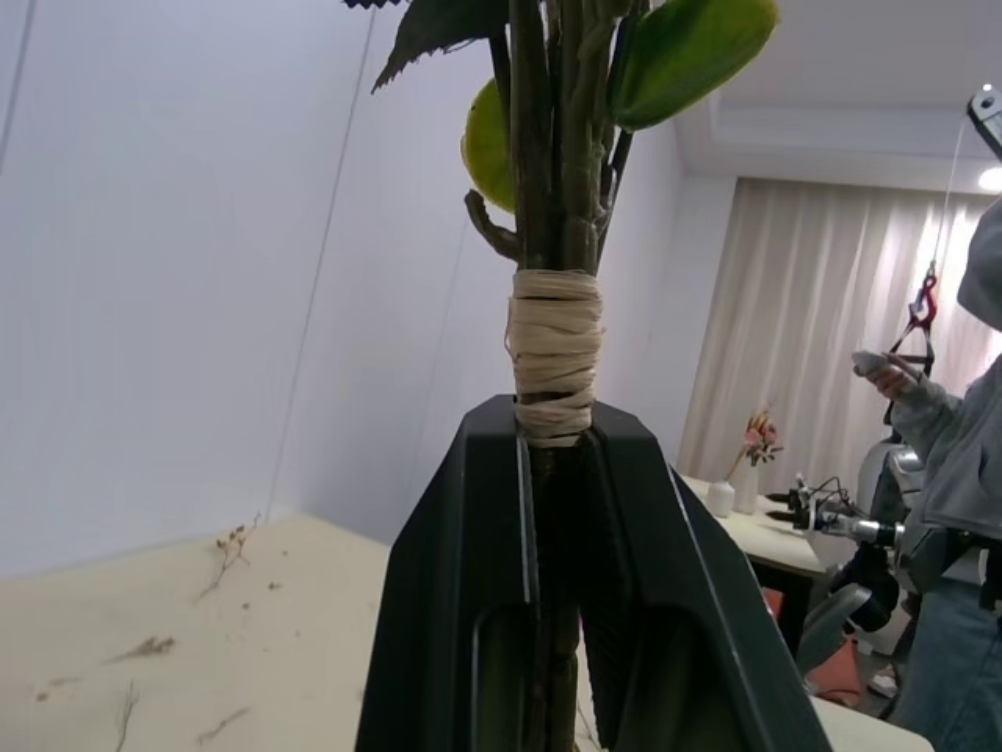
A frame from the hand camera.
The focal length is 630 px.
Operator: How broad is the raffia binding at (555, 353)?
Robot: I'd say 11 millimetres.
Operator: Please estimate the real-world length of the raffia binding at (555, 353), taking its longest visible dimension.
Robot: It's about 23 millimetres long.
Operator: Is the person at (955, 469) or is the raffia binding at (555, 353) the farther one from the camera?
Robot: The person is further away.
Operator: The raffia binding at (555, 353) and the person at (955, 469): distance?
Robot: Close to 1225 millimetres.
